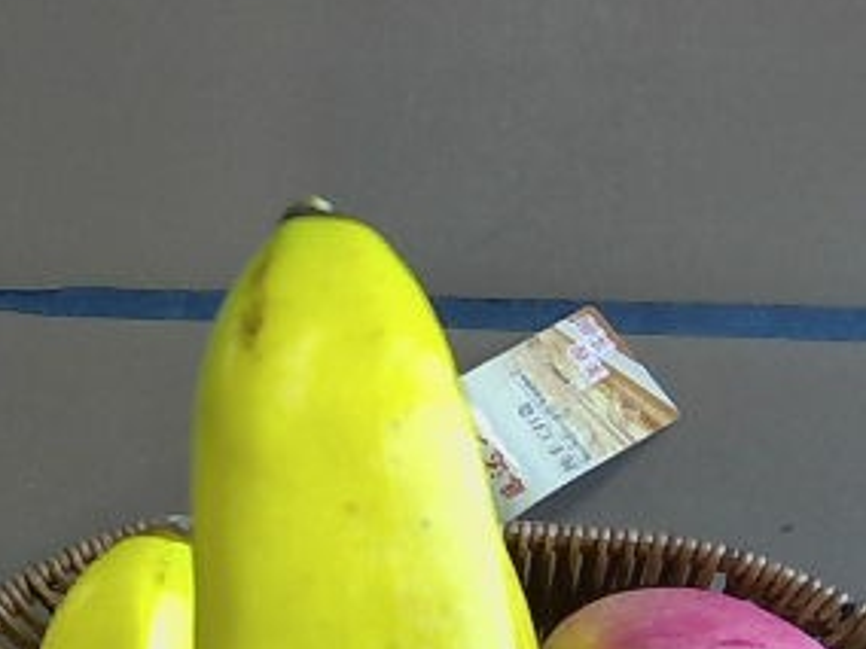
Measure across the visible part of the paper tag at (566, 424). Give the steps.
Actual size ≈ 4.2 cm
Endpoints: (519, 345), (592, 468)
Apparent size = √((592 - 519)² + (468 - 345)²) = 143 px
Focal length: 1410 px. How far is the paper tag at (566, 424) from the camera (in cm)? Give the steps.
Depth = focal length · actual size / apparent size = 1410 · 4.2 / 143 = 41.4 cm
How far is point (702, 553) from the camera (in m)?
0.34
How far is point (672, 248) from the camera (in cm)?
40.9
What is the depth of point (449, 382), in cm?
12.5
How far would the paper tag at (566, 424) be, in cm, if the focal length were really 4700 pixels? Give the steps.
Depth = focal length · actual size / apparent size = 4700 · 4.2 / 143 = 138.0 cm
